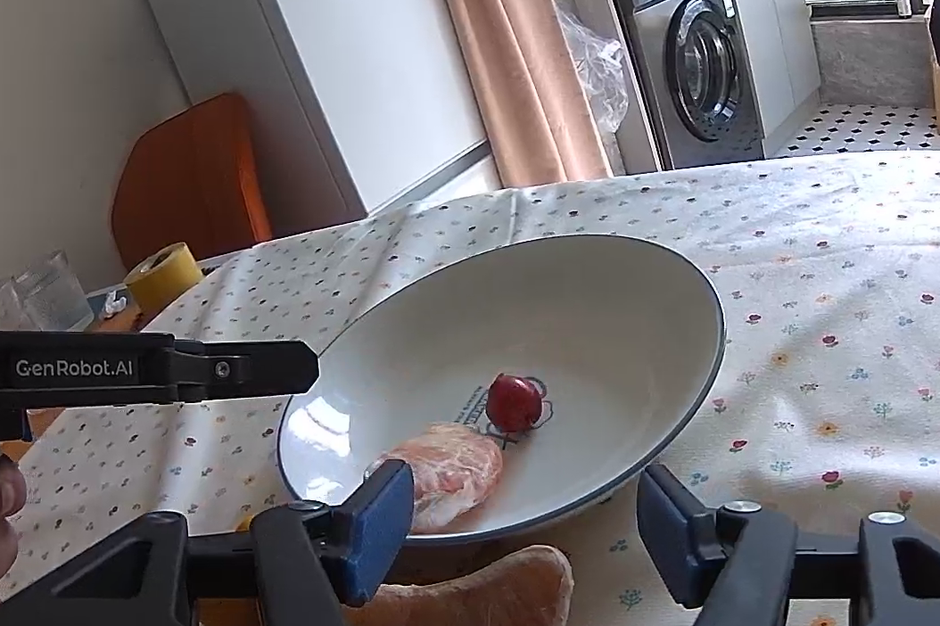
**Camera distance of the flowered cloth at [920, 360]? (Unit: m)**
0.246 metres

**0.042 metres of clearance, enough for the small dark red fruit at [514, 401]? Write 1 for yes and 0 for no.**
1

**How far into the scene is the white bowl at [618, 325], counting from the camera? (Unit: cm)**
31.7 centimetres

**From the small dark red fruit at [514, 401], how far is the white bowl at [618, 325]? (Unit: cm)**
6.7 centimetres

